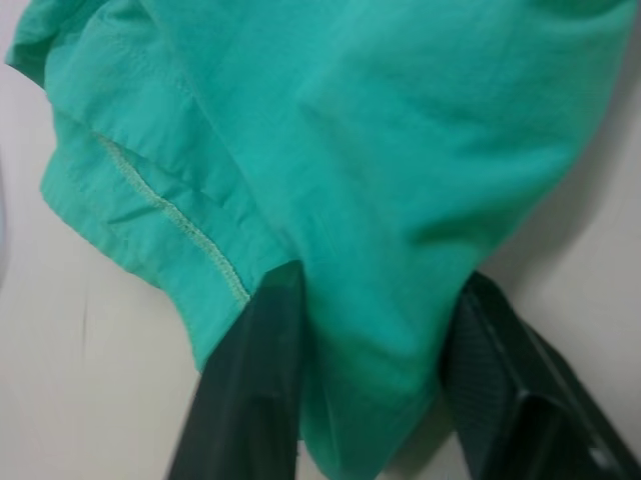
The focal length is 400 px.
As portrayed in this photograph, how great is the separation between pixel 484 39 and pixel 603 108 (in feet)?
0.08

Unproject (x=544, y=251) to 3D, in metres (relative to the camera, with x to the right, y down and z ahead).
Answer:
(0.047, 0.003, 0.083)

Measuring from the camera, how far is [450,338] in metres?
0.07

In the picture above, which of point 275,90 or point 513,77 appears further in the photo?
point 275,90

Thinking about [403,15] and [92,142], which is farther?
[92,142]

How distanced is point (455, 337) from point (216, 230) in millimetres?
67

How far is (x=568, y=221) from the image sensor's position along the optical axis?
0.08 meters

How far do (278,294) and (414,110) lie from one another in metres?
0.04

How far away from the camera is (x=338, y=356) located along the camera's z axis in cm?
7.8

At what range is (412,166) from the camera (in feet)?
0.23

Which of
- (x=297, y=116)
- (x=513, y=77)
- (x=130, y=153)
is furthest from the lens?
(x=130, y=153)

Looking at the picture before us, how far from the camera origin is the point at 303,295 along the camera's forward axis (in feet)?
0.25

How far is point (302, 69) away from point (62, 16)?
0.316 ft

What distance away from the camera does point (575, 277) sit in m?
0.08

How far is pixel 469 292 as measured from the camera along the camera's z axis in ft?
0.23

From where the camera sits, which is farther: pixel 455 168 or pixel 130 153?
pixel 130 153

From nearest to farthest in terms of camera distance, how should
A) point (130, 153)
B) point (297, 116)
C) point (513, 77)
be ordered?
point (513, 77) → point (297, 116) → point (130, 153)

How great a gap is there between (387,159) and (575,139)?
0.103 feet

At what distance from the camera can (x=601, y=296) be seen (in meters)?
0.08

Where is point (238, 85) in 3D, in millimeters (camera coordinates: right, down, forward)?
(-20, -38, 97)

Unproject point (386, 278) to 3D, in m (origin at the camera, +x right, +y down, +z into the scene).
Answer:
(0.012, 0.007, 0.074)

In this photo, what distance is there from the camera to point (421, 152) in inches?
2.75

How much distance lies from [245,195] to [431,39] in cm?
5.7
